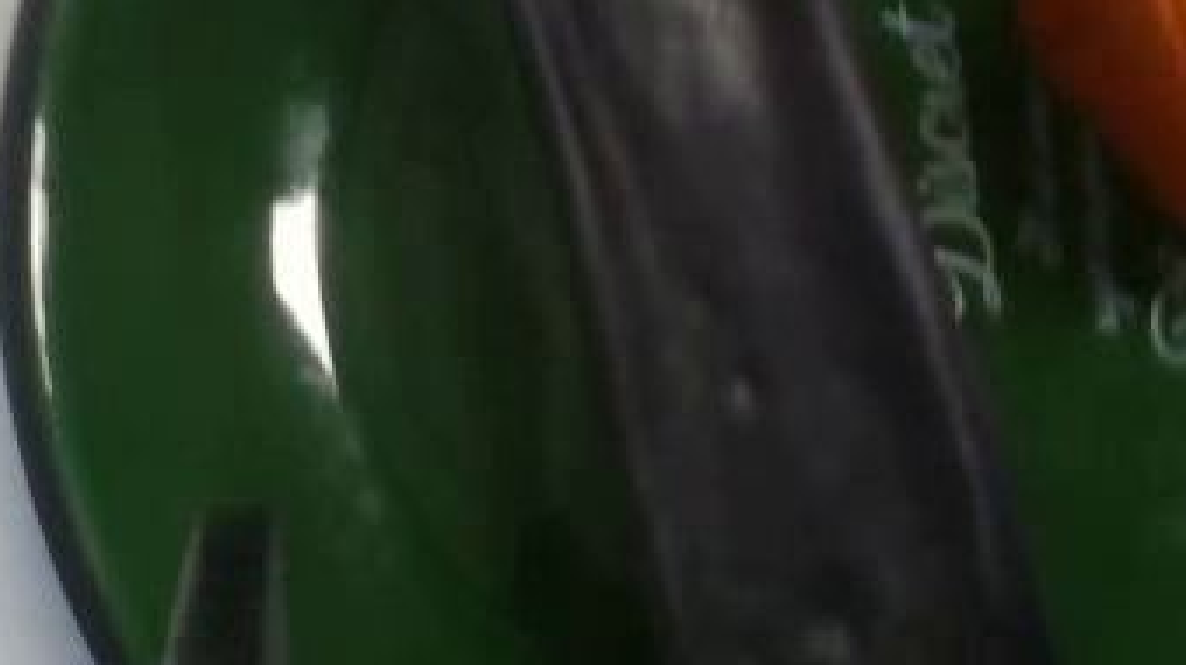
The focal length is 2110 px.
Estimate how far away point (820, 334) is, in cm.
21.2
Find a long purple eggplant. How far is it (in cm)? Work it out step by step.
Position in the image: (841, 575)
Endpoints: (552, 143), (860, 60)
Size in the image = √((860 - 552)² + (143 - 60)²) = 319 px
True size ≈ 3.2 cm
Distance from the camera = focal length · true size / size in the image = 2110 · 3.2 / 319 = 21.2 cm
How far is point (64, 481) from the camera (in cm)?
24.1
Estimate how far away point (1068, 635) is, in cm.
24.1
